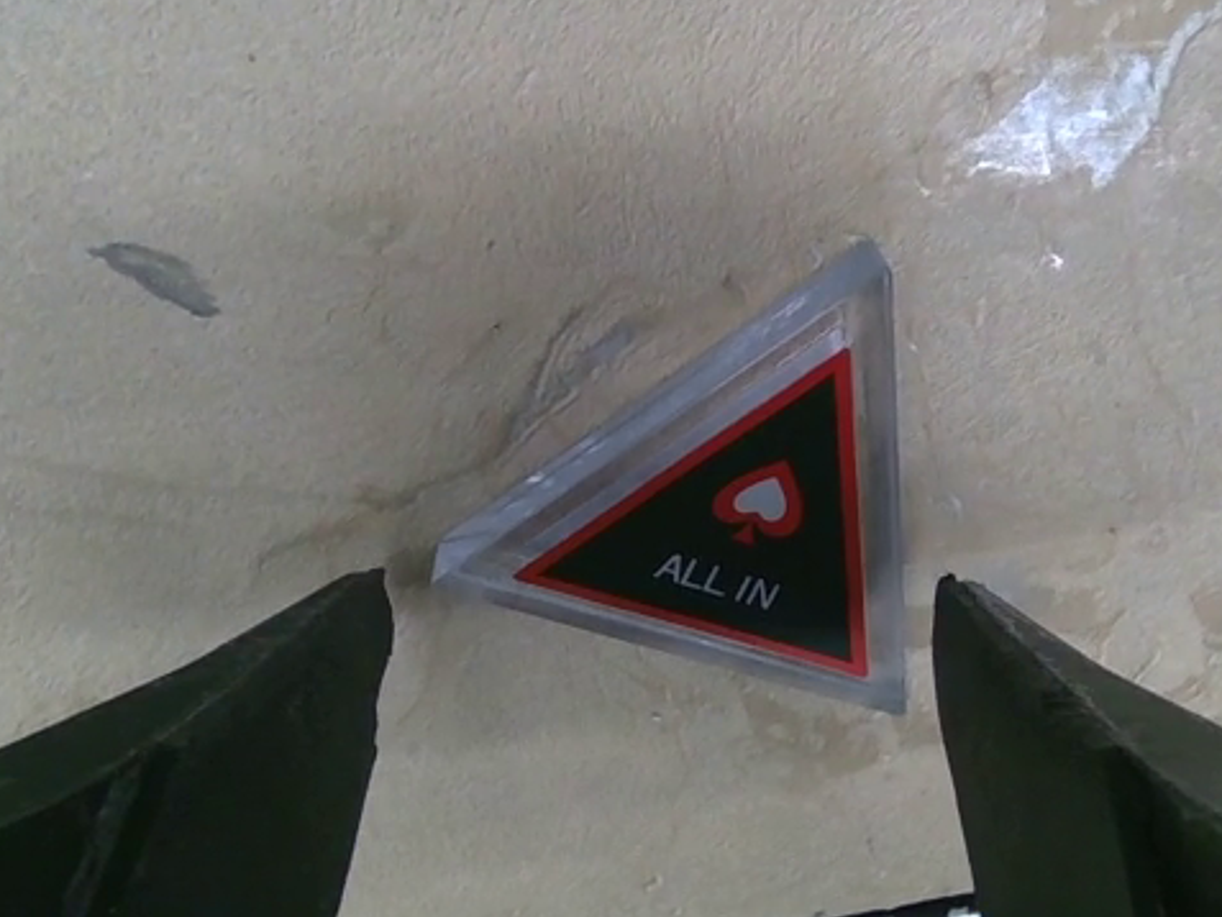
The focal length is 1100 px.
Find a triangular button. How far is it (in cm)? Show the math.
Location: (698, 539)
Edge pixels: (507, 492), (894, 477)
Size in the image = √((894 − 507)² + (492 − 477)²) = 387 px
True size ≈ 5.3 cm
Distance = focal length × true size / size in the image = 1100 × 5.3 / 387 = 15.1 cm
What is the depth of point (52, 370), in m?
0.136
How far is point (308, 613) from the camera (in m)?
0.124
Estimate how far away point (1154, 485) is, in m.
0.159
